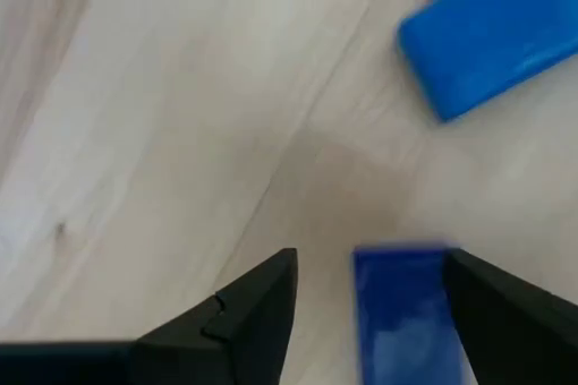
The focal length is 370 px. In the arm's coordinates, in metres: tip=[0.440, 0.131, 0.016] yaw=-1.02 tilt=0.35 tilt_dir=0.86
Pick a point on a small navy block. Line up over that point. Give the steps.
Small navy block: at (405, 323)
Going straight down, the gripper lands at: (376, 258)
Offset right in the image ≈ 0.010 m
Offset up in the image ≈ -0.020 m
Image right, in the arm's axes = (cos(yaw), sin(yaw)) = (cos(-1.02), sin(-1.02)) = (0.523, -0.852)
Image up, in the arm's axes = (-sin(yaw), cos(yaw)) = (0.852, 0.523)
Move = offset right × image right + offset up × image up = 0.010 × (0.523, -0.852) + (-0.020) × (0.852, 0.523) = (-0.012, -0.019) m
Target = tip + move = (0.440, 0.131) + (-0.012, -0.019) = (0.428, 0.112) m
Length of the move = √((-0.012)² + (-0.019)²) = 0.022 m
Lined up before the move (within 0.02 m)? 0.022 ≥ 0.02, so no
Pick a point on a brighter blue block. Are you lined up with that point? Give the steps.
Brighter blue block: at (512, 45)
Going straight down, the gripper lands at: (376, 258)
Offset right in the image ≈ 0.040 m
Offset up in the image ≈ 0.066 m
Image right, in the arm's axes = (cos(yaw), sin(yaw)) = (cos(-1.02), sin(-1.02)) = (0.523, -0.852)
Image up, in the arm's axes = (-sin(yaw), cos(yaw)) = (0.852, 0.523)
Move = offset right × image right + offset up × image up = 0.040 × (0.523, -0.852) + 0.066 × (0.852, 0.523) = (0.077, 0.000) m
Target = tip + move = (0.440, 0.131) + (0.077, 0.000) = (0.517, 0.131) m
Length of the move = √(0.077² + 0.000²) = 0.077 m
Lined up (within 0.02 m)? 0.077 ≥ 0.02, so no
